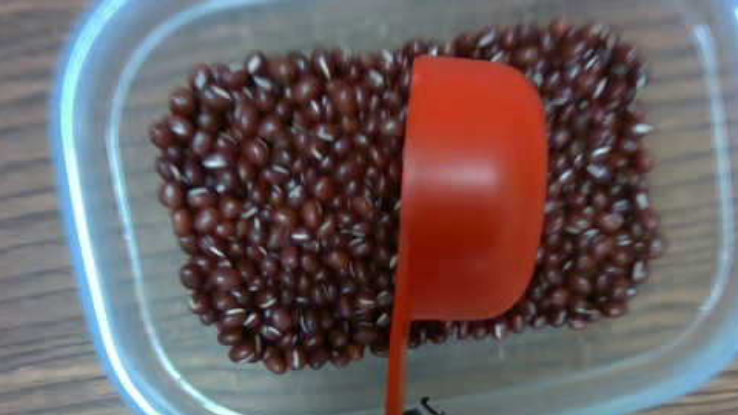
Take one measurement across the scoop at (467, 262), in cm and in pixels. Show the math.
True size ≈ 2.8 cm
Edges: (399, 257), (531, 267)
Size in pixels = √((531 − 399)² + (267 − 257)²) = 132 px
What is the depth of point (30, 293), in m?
0.171
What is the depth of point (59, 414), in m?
0.175
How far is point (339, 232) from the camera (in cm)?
14.1
